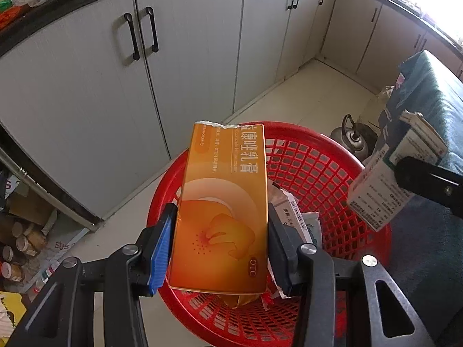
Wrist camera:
<question>What's the grasp width for the orange medicine box seen at <219, 243>?
A. 0.05 m
B. 0.03 m
C. 0.02 m</question>
<answer>A. 0.05 m</answer>
<question>In the actual world, the orange medicine box seen at <219, 243> is how far from the red basket seen at <308, 164>?
A. 0.24 m
B. 0.36 m
C. 0.11 m
D. 0.16 m</question>
<answer>D. 0.16 m</answer>
<question>The metal kettle seen at <350, 137> or the red basket seen at <308, 164>: which one is nearer the camera?
A. the metal kettle
B. the red basket</question>
<answer>B. the red basket</answer>
<question>Estimate the distance between the camera and the orange medicine box seen at <219, 243>.
A. 0.10 m
B. 0.04 m</question>
<answer>A. 0.10 m</answer>
